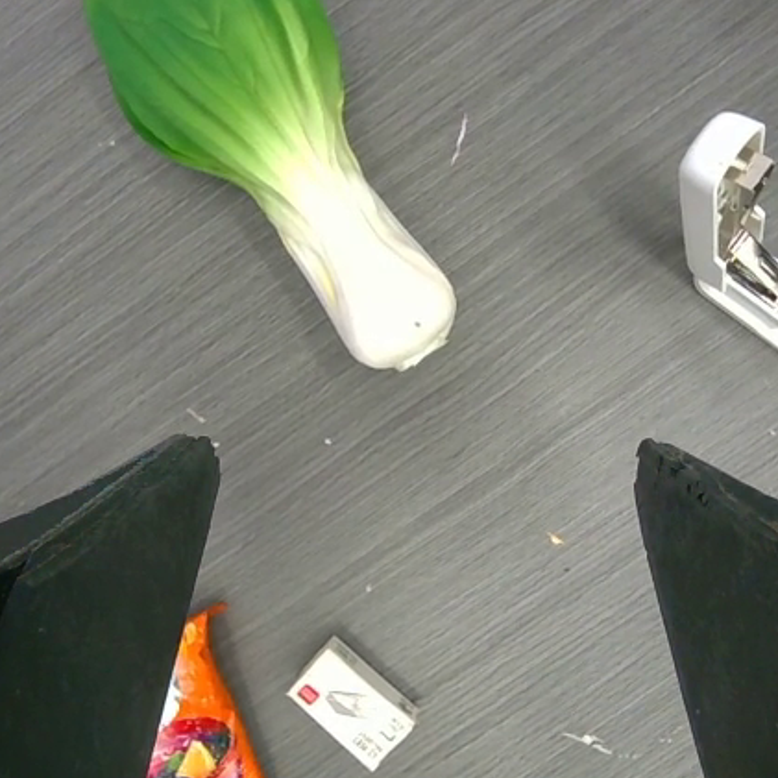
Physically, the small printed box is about 2.1 in in length.
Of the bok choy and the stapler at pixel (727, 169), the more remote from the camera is the bok choy.
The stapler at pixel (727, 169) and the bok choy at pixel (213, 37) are 8.2 in apart.
